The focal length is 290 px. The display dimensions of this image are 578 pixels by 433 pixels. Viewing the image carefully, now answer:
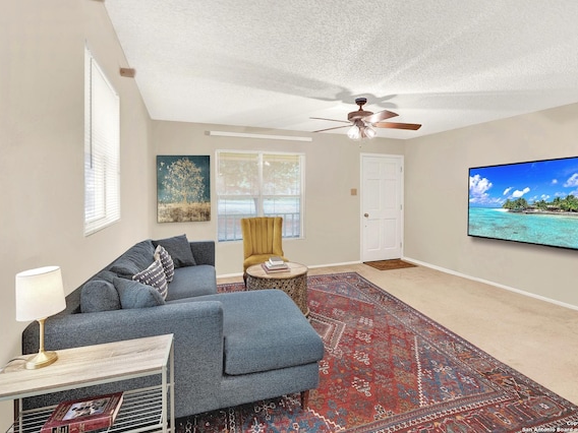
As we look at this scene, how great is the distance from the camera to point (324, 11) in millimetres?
1872

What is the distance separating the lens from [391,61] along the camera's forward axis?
2.49m

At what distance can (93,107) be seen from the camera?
2.02 m

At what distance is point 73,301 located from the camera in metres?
1.51

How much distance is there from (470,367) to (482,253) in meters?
2.78

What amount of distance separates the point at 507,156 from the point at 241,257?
4193 mm

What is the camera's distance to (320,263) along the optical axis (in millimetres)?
5316

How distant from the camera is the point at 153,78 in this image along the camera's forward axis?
2929 millimetres

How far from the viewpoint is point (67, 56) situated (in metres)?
1.57

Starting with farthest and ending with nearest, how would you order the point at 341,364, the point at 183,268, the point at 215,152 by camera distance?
the point at 215,152, the point at 183,268, the point at 341,364

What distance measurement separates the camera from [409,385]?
2.01 meters

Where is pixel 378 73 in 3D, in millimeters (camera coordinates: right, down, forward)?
(831, -1337, 2723)

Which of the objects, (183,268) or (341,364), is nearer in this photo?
(341,364)

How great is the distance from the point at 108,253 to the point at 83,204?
0.67m

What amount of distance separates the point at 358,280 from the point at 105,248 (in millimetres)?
3425

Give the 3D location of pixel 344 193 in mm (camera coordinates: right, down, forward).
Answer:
(1037, -429, 5445)

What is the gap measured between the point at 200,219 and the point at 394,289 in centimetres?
308

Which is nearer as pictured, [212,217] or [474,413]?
[474,413]

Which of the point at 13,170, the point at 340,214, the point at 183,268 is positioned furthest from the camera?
the point at 340,214

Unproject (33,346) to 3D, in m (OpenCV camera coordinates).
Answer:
(-1.11, 0.56, 1.24)

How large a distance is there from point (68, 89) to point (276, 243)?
3.01 m

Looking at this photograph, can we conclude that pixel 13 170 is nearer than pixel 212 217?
Yes

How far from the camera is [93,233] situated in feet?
6.51
